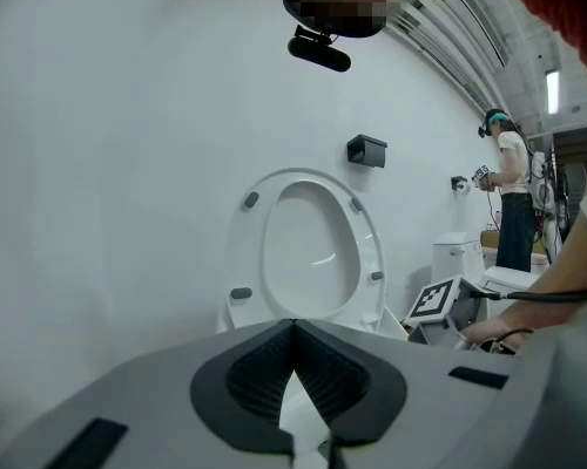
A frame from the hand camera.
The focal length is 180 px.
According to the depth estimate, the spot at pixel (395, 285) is 901 millimetres from the camera.
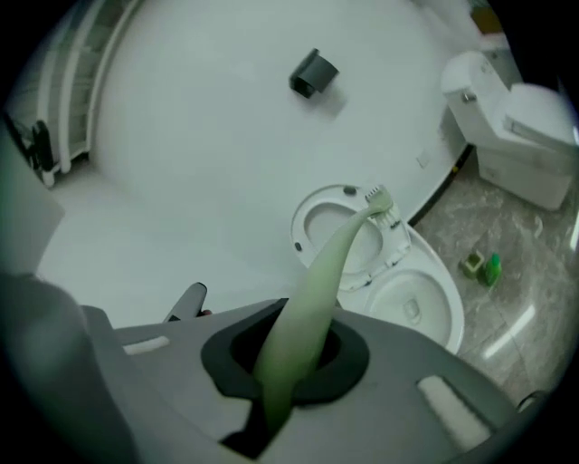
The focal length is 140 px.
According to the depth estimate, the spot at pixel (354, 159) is 570 millimetres from the camera.
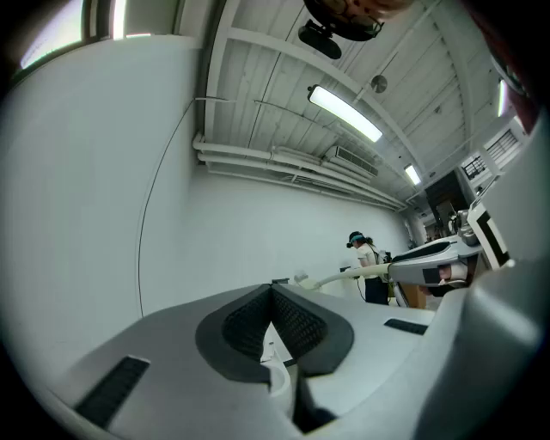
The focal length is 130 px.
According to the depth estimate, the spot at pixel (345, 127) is 1439 millimetres from the camera.
